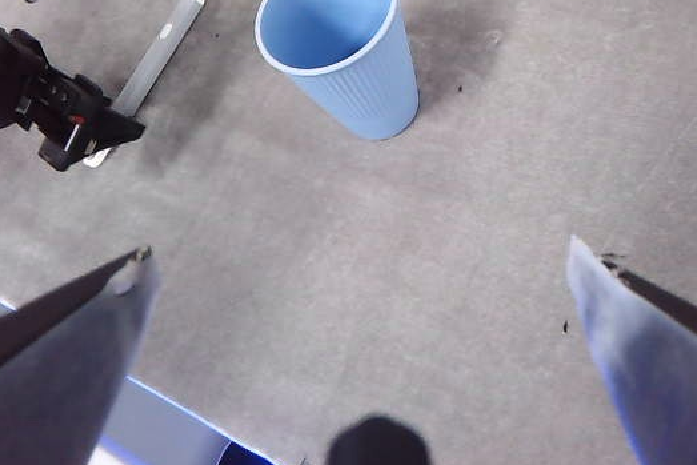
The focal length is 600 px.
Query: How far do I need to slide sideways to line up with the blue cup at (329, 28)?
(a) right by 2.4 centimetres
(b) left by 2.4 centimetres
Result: b
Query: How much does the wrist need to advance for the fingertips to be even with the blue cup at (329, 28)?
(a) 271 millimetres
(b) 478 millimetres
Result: a
